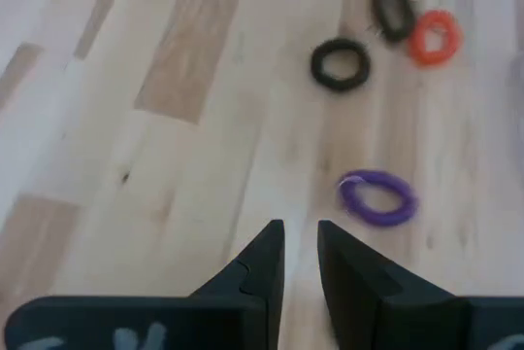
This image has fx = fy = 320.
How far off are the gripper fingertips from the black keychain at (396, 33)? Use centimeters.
The gap between the jaw tips and the black keychain at (396, 33) is about 23.6 centimetres.

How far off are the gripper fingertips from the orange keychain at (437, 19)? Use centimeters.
The gap between the jaw tips and the orange keychain at (437, 19) is about 26.6 centimetres.

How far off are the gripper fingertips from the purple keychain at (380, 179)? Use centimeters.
The gap between the jaw tips and the purple keychain at (380, 179) is about 13.5 centimetres.

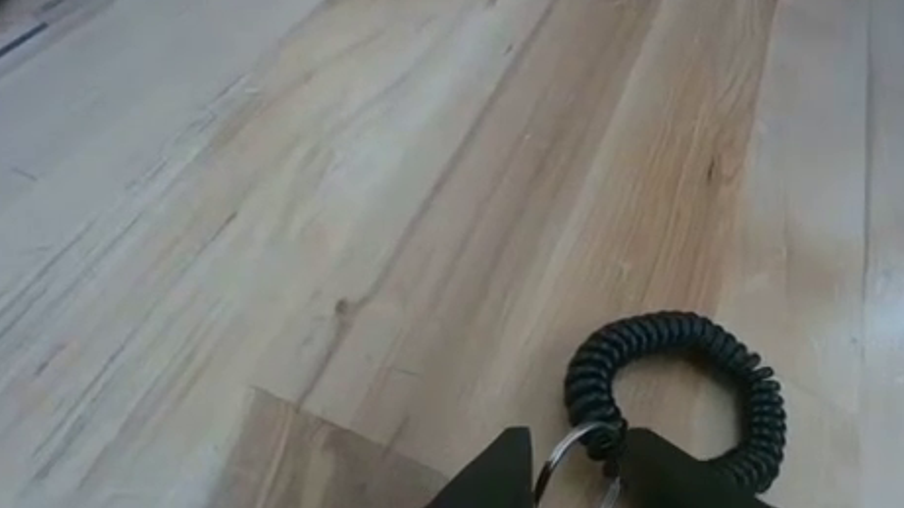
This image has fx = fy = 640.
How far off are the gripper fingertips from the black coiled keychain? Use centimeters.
The gap between the jaw tips and the black coiled keychain is about 4.8 centimetres.

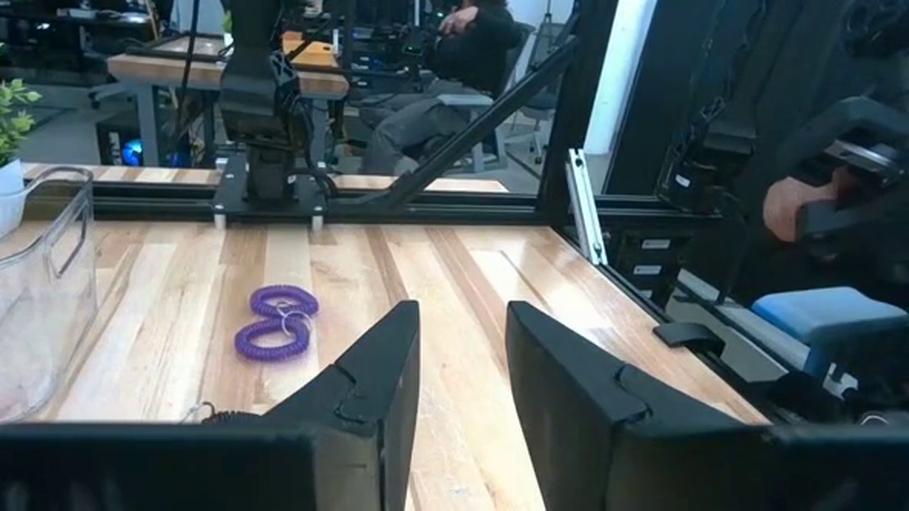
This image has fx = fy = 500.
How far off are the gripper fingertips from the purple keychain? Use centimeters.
The gap between the jaw tips and the purple keychain is about 34.2 centimetres.

